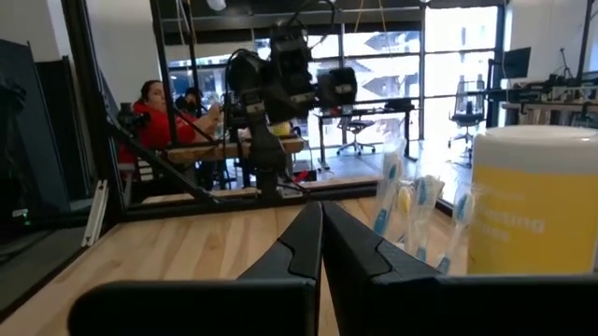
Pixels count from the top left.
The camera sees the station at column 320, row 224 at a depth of 8 centimeters.
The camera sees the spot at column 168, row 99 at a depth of 174 centimeters.
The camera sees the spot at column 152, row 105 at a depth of 196 centimeters.
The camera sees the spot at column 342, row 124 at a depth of 464 centimeters.
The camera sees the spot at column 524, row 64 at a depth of 339 centimeters.
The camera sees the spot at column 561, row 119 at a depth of 302 centimeters.
